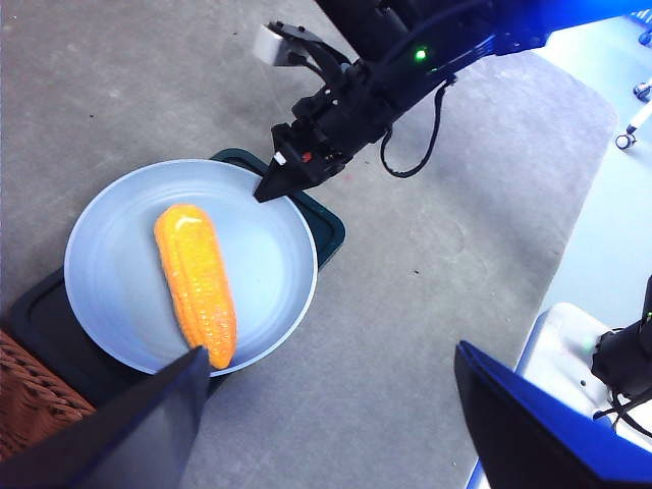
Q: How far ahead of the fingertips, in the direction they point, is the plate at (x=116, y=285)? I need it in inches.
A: 9.8 inches.
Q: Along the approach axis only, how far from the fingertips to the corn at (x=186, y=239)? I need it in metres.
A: 0.267 metres.
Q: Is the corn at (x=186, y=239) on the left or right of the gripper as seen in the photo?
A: Left.
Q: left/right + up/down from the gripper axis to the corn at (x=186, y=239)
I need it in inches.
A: 5.0 inches left / 2.5 inches down.
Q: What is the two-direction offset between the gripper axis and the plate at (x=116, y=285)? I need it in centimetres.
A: 18.3 centimetres left / 9.8 centimetres down.
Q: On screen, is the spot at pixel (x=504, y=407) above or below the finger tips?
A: Below.
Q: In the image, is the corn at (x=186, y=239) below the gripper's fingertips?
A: No.
